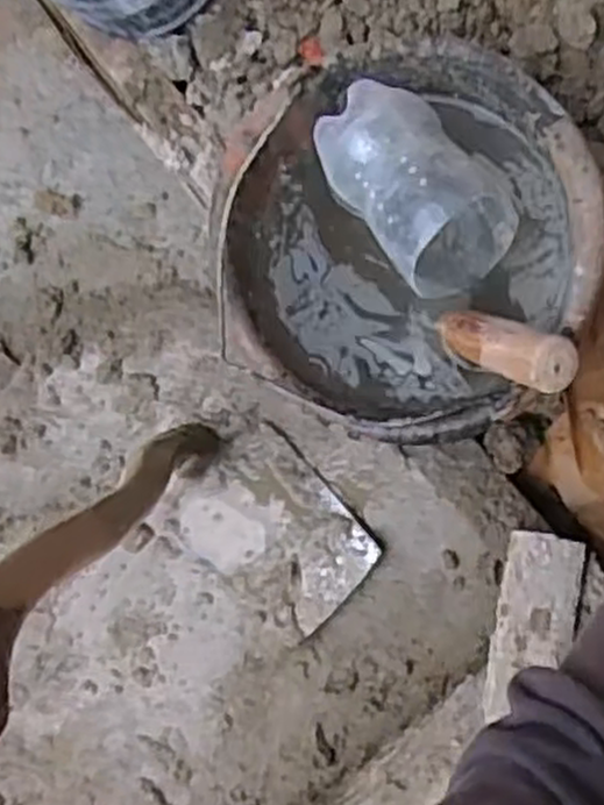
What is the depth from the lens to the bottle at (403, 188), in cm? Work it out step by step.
Opposite edges: (322, 115), (485, 279)
Real size parallel to the image plane ≈ 15.0 cm
Apparent size = √((485 − 322)² + (279 − 115)²) = 231 px
Focal length ≈ 920 px
Depth = focal length × real size / apparent size = 920 × 15.0 / 231 = 59.7 cm
